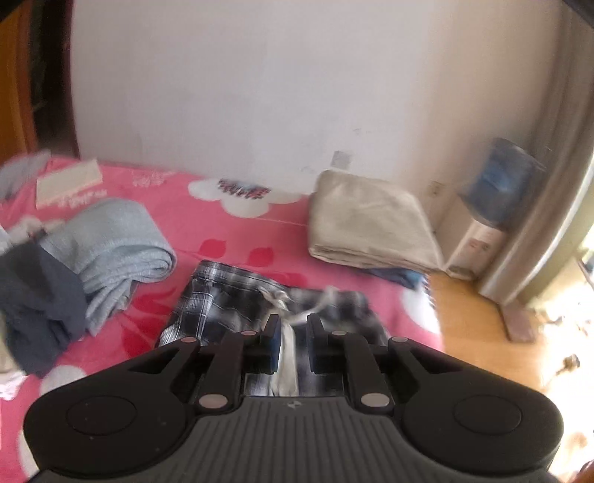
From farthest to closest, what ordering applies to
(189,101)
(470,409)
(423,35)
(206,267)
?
1. (189,101)
2. (423,35)
3. (206,267)
4. (470,409)

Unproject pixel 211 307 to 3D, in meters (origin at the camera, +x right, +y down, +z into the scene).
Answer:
(-0.119, 0.074, 0.369)

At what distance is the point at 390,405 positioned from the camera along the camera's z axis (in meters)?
0.056

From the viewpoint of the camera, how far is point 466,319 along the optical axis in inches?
43.67

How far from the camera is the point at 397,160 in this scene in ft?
4.041

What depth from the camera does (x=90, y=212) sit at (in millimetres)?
362

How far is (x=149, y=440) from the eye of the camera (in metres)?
0.040

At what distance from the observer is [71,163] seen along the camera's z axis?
608 mm

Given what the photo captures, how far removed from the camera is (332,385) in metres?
0.321

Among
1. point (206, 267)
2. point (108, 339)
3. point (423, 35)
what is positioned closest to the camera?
point (108, 339)

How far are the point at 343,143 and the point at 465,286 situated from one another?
3.181 feet

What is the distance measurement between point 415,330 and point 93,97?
183.8 centimetres

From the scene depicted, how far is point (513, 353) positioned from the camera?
3.242ft

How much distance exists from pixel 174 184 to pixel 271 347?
1.986 ft

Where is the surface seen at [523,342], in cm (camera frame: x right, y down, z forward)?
(119.7, 46.4, 103.8)

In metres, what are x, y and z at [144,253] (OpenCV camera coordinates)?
(-0.218, -0.002, 0.358)

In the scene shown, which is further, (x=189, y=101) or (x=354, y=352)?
(x=189, y=101)

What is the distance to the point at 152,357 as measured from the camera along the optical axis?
7.1 centimetres

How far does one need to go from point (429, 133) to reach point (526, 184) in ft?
1.729

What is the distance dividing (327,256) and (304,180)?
3.329ft

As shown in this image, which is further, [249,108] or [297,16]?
[249,108]

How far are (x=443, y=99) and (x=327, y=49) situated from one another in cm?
55.9

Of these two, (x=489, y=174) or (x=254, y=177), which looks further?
(x=254, y=177)
